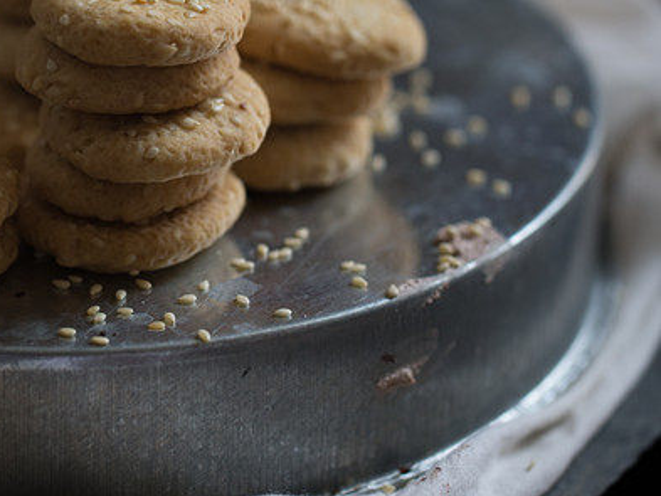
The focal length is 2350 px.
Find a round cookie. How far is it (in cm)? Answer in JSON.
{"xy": [162, 137], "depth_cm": 46.4}
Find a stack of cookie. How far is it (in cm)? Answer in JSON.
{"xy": [137, 111], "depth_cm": 46.7}
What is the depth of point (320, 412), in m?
0.482
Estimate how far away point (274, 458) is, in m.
0.482
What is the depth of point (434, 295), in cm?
48.7
